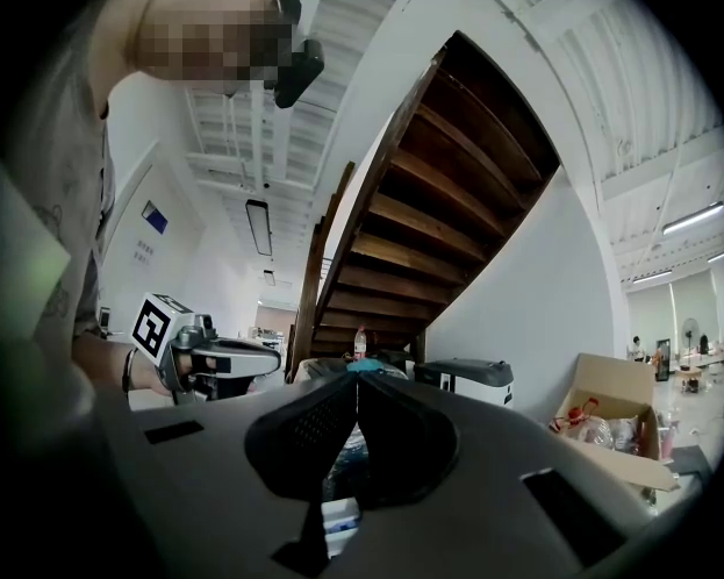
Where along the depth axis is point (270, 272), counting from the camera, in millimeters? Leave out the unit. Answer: 3248
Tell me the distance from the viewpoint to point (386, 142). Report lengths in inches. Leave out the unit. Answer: 27.5
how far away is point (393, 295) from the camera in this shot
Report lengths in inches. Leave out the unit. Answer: 57.9
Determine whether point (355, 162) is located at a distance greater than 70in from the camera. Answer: No
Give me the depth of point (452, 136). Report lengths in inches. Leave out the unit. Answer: 26.2
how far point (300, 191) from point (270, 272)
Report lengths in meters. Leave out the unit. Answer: 2.169
